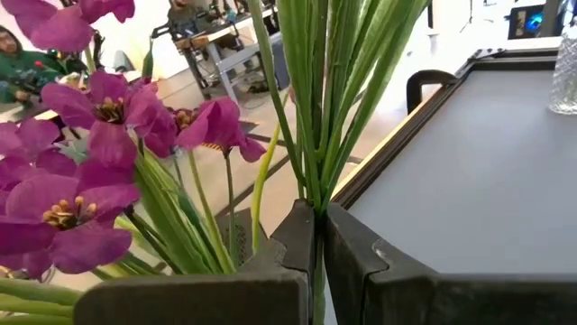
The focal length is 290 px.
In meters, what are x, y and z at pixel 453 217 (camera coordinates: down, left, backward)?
(0.064, -0.200, -0.357)

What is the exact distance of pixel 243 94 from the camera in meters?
4.100

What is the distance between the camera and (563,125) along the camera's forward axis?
425 mm

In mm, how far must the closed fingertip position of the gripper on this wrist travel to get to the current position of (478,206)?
335

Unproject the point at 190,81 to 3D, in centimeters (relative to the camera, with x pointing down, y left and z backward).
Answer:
(-123.5, 148.8, -430.3)

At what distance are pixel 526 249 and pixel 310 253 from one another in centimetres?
33.6

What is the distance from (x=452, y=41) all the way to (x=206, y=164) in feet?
9.565

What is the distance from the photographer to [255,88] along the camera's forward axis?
4027mm

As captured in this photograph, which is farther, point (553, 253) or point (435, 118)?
point (435, 118)

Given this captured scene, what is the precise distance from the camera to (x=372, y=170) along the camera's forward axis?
1.511ft

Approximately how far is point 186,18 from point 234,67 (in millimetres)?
765

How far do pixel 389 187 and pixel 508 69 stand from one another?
1.400ft

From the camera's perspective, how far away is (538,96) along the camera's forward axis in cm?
50.4

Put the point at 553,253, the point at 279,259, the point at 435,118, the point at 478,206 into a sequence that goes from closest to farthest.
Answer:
the point at 279,259, the point at 553,253, the point at 478,206, the point at 435,118

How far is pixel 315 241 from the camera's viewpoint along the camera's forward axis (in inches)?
3.16

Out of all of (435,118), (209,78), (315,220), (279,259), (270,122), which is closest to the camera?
(279,259)

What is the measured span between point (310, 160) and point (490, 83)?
65.3cm

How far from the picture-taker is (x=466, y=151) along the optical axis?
1.464ft

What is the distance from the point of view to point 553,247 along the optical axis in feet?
0.954

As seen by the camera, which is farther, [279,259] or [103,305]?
[279,259]

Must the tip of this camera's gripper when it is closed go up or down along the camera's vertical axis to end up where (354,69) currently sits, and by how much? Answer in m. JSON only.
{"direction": "up", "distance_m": 0.049}

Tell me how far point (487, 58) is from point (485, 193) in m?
0.440

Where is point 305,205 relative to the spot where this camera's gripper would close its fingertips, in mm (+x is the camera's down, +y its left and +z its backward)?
(-5, 5, 9)

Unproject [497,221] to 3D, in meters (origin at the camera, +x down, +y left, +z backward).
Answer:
(0.065, -0.237, -0.333)

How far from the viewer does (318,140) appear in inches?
3.83

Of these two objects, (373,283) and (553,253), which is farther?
(553,253)

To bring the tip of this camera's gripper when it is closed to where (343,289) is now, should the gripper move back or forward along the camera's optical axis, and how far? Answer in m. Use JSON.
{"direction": "back", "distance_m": 0.036}
